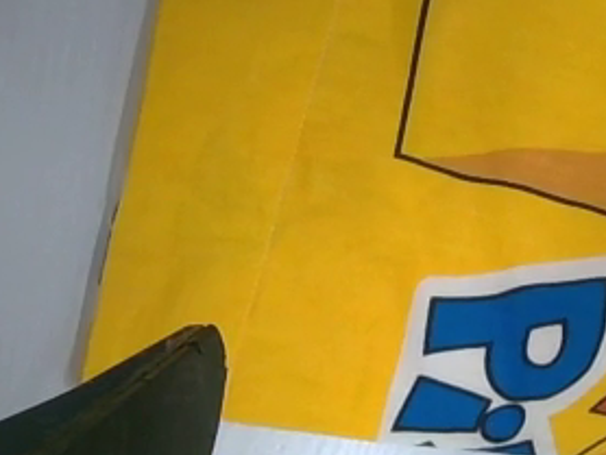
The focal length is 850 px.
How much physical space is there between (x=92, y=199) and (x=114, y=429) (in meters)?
0.143

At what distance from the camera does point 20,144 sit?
0.769 feet

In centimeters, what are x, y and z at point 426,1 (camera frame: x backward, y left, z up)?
(-22.5, -3.3, 6.0)

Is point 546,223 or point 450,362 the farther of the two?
point 450,362

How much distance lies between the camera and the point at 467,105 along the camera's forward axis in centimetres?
24.0

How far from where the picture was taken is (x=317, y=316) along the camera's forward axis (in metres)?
0.269

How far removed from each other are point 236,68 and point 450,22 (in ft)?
0.191

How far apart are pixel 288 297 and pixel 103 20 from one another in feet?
0.313

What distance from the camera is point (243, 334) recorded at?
269 mm

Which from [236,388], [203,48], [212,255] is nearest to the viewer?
[203,48]

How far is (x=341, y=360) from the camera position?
10.96 inches

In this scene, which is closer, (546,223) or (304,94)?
(304,94)

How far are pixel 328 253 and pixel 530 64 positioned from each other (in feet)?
0.268

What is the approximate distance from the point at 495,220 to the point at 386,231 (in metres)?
0.034

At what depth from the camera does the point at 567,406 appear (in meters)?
0.302

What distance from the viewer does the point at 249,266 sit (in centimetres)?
25.8

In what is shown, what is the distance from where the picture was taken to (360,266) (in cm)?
26.2

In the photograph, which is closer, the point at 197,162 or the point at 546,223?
the point at 197,162

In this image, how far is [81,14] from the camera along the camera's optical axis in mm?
220

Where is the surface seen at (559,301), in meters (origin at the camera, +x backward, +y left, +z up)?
(-0.278, -0.086, -0.025)

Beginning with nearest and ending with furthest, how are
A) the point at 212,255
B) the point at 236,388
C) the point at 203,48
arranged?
the point at 203,48 → the point at 212,255 → the point at 236,388

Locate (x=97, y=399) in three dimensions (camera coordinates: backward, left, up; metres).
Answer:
(-0.112, 0.025, -0.022)

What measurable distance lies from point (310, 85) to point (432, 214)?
0.181 feet
